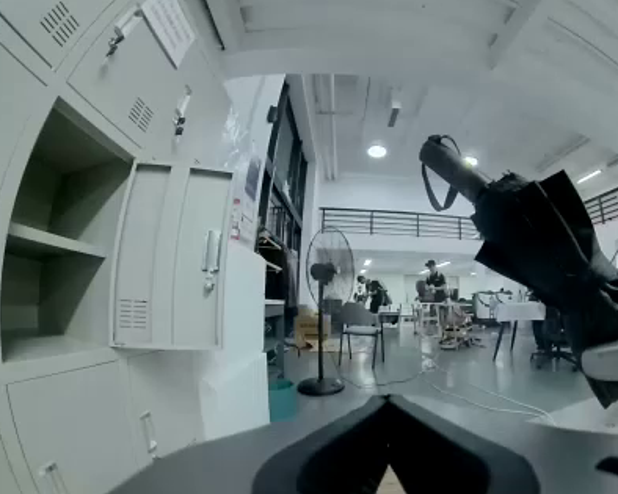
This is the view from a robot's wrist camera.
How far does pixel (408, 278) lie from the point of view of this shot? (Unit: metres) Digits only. 5.34
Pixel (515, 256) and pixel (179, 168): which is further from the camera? pixel (179, 168)
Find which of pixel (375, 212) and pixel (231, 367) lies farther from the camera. pixel (375, 212)
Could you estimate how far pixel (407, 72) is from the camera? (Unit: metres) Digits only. 1.51
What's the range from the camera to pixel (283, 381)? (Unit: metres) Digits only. 1.34
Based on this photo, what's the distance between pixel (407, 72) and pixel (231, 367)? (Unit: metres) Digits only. 2.15
